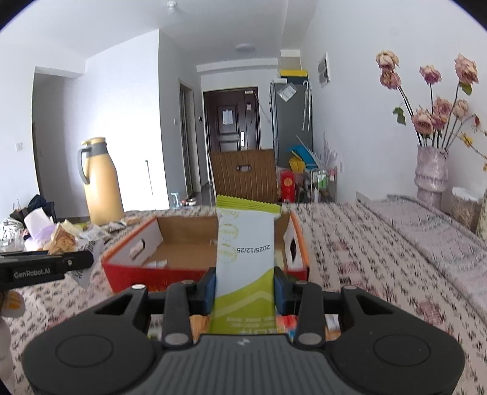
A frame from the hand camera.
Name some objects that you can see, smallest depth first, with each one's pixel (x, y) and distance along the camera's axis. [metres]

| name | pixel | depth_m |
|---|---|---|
| dried pink rose | [422, 121] | 0.426 |
| dried pink rose | [387, 60] | 0.450 |
| dried pink rose | [390, 79] | 0.487 |
| red box | [161, 252] | 0.501 |
| yellow thermos jug | [98, 172] | 0.652 |
| brown chair | [250, 174] | 1.332 |
| red box | [287, 183] | 2.052 |
| gray refrigerator | [287, 116] | 2.897 |
| dark brown door | [232, 118] | 4.582 |

